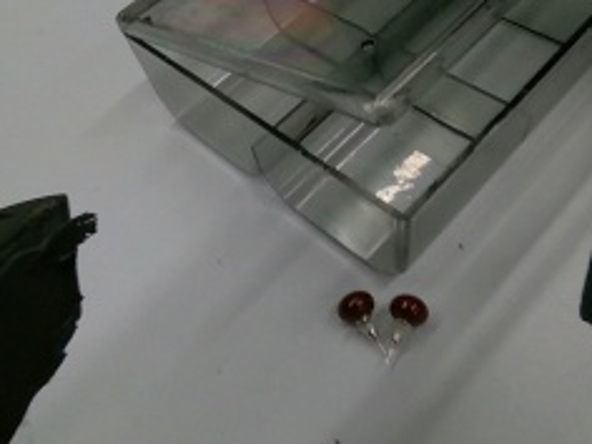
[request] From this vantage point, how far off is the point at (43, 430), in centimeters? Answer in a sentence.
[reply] In camera coordinates, the point at (43, 430) has a depth of 16.7 cm.
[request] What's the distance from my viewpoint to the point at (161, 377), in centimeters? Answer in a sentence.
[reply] Seen from the camera, the point at (161, 377) lies at a depth of 17.0 cm.
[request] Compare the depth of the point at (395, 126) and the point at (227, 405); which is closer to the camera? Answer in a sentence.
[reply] In the comparison between the point at (395, 126) and the point at (227, 405), the closer to the camera is the point at (227, 405).
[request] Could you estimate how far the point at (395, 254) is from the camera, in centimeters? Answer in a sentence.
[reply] The distance from the camera to the point at (395, 254) is 15.2 cm.
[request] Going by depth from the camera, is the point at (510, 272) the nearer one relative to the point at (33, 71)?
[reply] Yep
